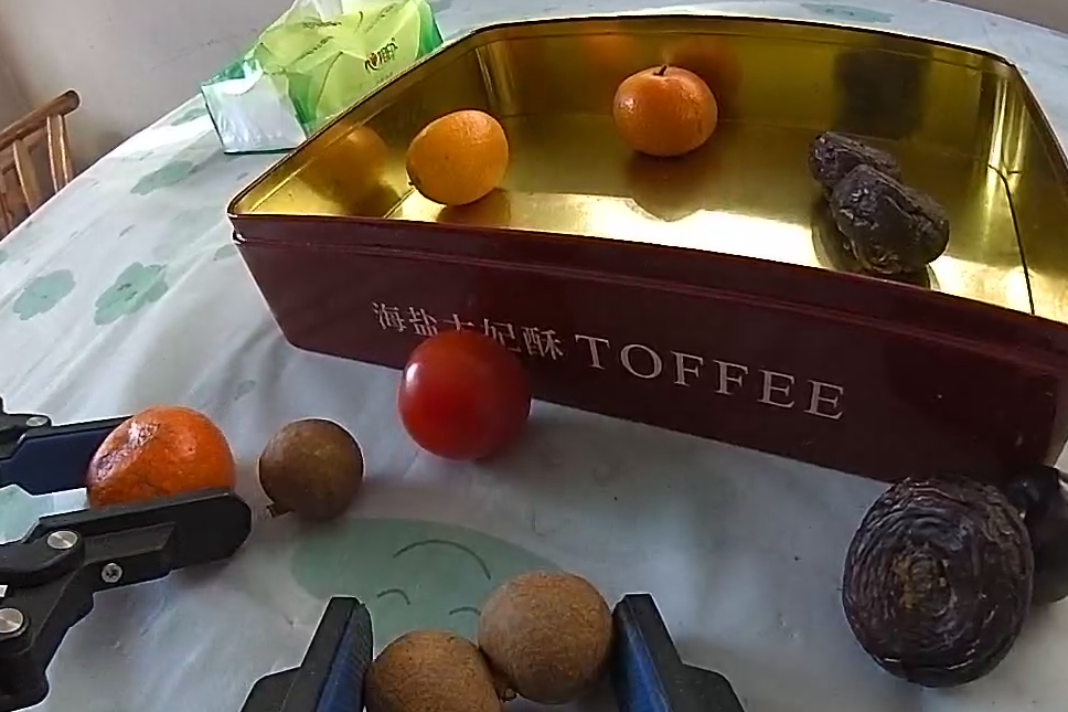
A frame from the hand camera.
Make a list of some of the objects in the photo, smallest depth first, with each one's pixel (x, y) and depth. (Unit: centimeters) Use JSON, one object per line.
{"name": "dark wrinkled dried fruit", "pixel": [939, 574], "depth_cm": 9.6}
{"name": "red cherry tomato", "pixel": [462, 394], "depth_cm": 15.2}
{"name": "dark wrinkled dried fruit", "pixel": [892, 226], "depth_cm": 15.8}
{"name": "dark wrinkled dried fruit", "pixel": [832, 155], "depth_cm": 18.6}

